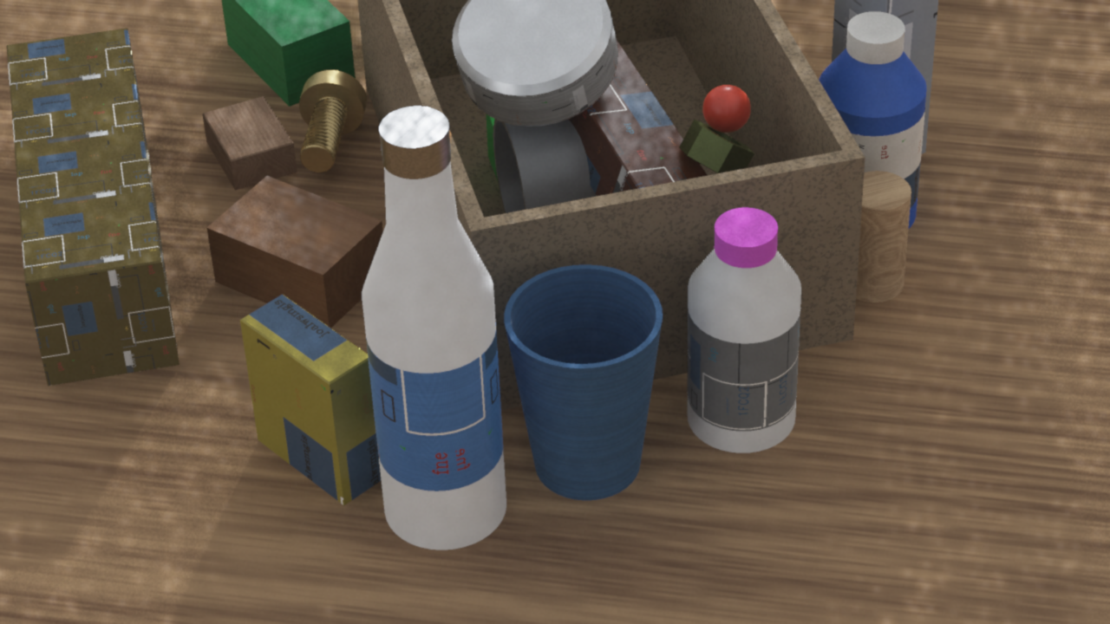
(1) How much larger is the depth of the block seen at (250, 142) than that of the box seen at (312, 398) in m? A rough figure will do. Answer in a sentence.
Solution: Relative to the box seen at (312, 398), the block seen at (250, 142) is further back by 0.2m.
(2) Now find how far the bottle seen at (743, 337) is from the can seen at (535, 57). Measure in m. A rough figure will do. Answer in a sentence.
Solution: The distance from the can seen at (535, 57) to the bottle seen at (743, 337) is 0.2m.
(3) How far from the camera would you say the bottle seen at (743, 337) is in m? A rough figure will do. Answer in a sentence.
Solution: The bottle seen at (743, 337) lies at roughly 1.2m from the camera.
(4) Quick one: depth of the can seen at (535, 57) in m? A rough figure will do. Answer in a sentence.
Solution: Relative to the camera, the can seen at (535, 57) sits at a depth of 1.3m.
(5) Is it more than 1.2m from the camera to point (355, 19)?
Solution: yes
